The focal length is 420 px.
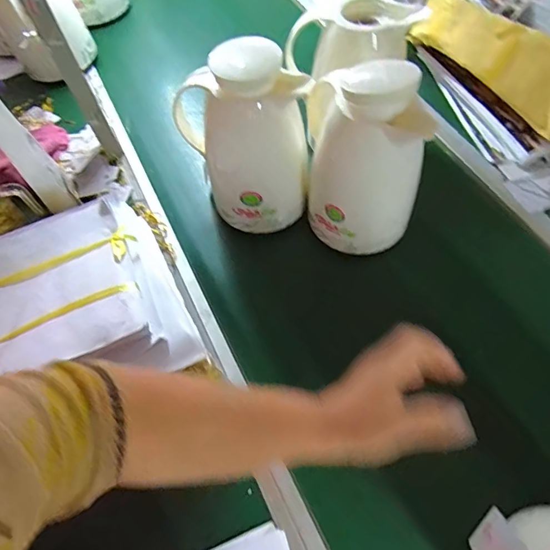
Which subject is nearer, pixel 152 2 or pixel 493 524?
pixel 493 524

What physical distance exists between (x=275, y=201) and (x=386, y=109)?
0.213m

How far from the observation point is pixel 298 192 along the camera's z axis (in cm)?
64.8

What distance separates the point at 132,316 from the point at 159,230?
25.7 cm

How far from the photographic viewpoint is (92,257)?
56.3 cm

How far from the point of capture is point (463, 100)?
32.42 inches

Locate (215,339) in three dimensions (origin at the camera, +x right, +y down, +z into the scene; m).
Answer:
(-0.086, 0.093, 0.616)

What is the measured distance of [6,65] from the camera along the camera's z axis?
38.05 inches

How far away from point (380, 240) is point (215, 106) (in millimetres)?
309

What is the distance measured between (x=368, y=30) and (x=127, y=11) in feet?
2.446

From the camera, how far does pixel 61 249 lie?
583mm

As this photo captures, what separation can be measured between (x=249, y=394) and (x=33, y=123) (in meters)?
0.788

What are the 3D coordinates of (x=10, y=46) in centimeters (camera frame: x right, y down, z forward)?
(-58.7, -50.7, 94.1)

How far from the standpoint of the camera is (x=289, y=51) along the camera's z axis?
2.234 feet

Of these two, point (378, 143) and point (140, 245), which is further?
point (140, 245)

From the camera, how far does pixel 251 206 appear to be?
0.641 m

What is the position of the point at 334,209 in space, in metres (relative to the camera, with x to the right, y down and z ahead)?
(0.084, -0.093, 0.600)

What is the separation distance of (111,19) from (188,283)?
0.790 metres

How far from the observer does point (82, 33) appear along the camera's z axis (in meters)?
0.911

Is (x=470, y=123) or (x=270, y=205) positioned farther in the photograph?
(x=470, y=123)

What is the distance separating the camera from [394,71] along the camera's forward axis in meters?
0.478

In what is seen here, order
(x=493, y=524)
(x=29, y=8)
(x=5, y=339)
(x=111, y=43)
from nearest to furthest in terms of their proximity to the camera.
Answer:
(x=493, y=524)
(x=5, y=339)
(x=29, y=8)
(x=111, y=43)

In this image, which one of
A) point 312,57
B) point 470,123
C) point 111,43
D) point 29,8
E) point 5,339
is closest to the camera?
point 5,339
